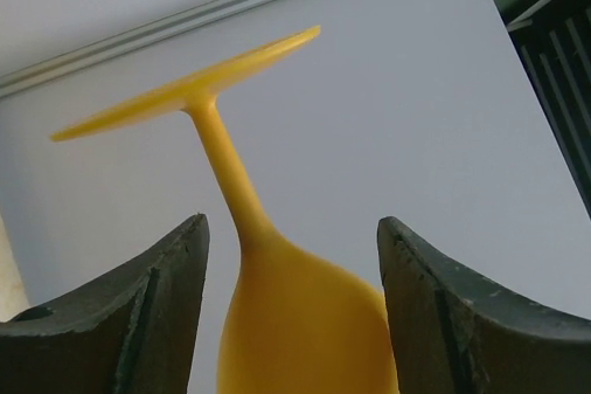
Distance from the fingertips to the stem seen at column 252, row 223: 2.5cm.
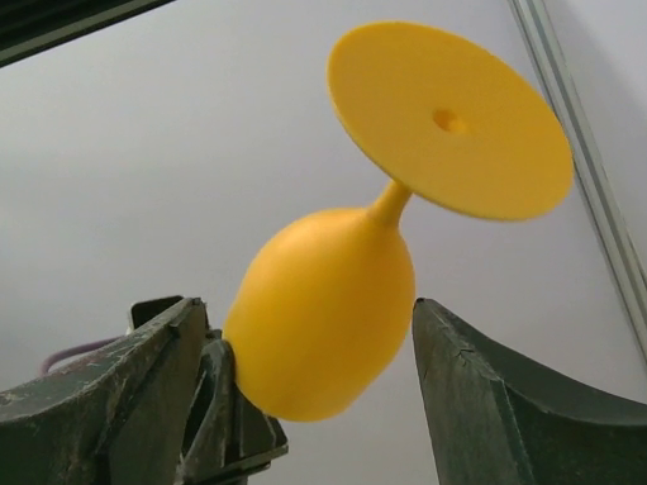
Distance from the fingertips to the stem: 4.5cm.
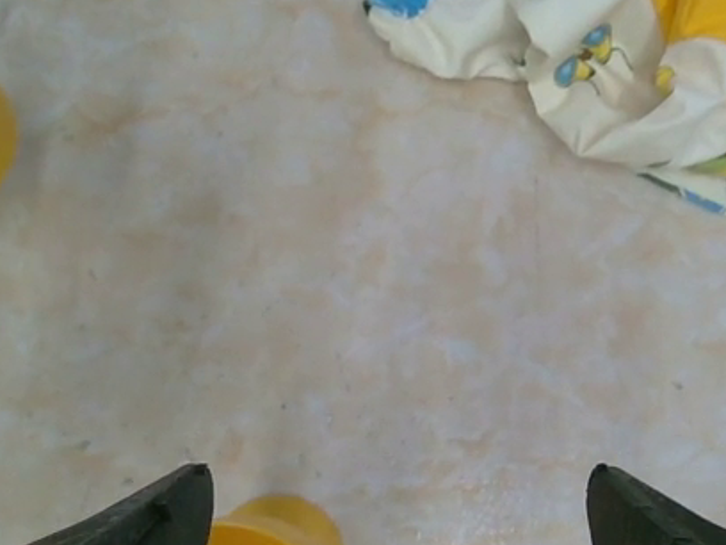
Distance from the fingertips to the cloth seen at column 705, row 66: 31.2cm.
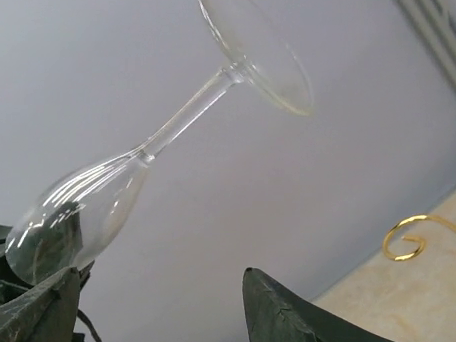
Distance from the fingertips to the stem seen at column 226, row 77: 9.1cm.
